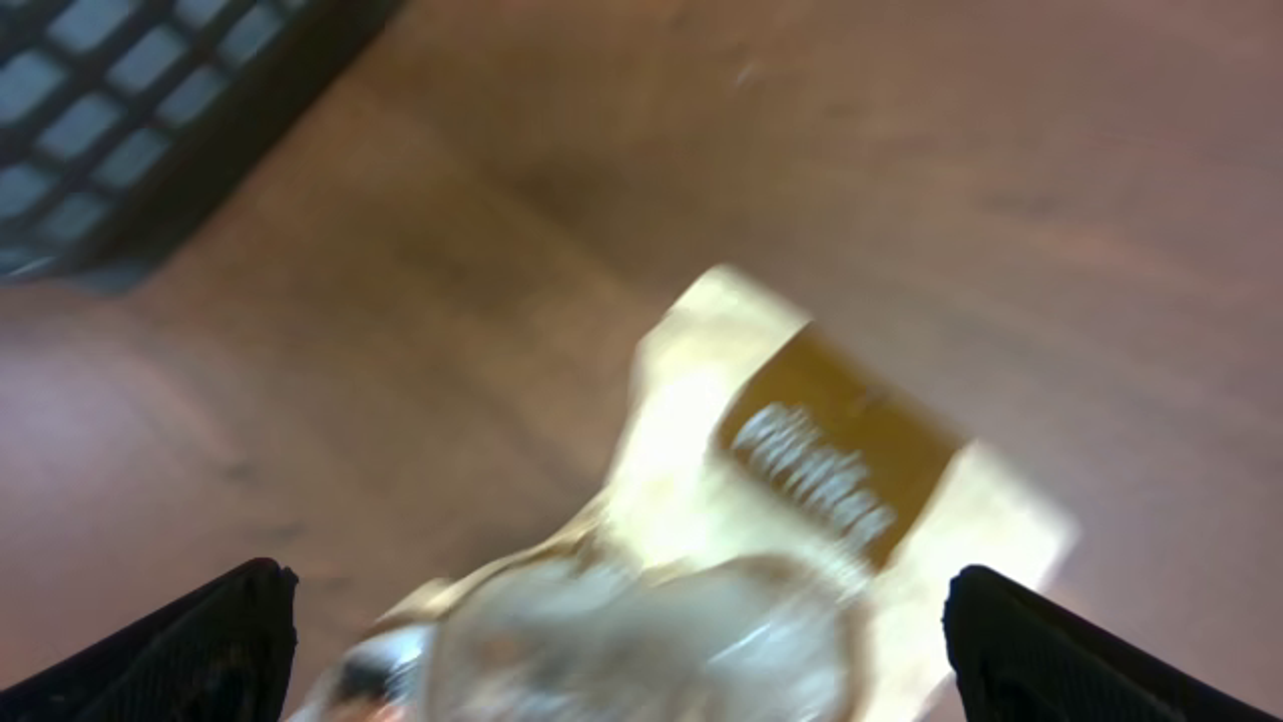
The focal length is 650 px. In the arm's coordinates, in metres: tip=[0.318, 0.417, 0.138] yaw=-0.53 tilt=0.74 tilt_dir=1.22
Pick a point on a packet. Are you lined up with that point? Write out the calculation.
Packet: pixel (732, 594)
Going straight down, the gripper lands at: (695, 575)
Gap right in the picture ≈ 0.012 m
Gap up in the picture ≈ -0.006 m
Picture right, in the arm's axes = (cos(yaw), sin(yaw)) = (cos(-0.53), sin(-0.53)) = (0.863, -0.506)
Picture up, in the arm's axes = (-sin(yaw), cos(yaw)) = (0.506, 0.863)
Move = gap right × picture right + gap up × picture up = 0.012 × (0.863, -0.506) + (-0.006) × (0.506, 0.863) = (0.007, -0.011) m
New position = tip + move = (0.318, 0.417) + (0.007, -0.011) = (0.325, 0.406) m
Distance to move = √(0.007² + (-0.011)²) = 0.013 m
Lined up (within 0.02 m)? 0.013 < 0.02, so yes
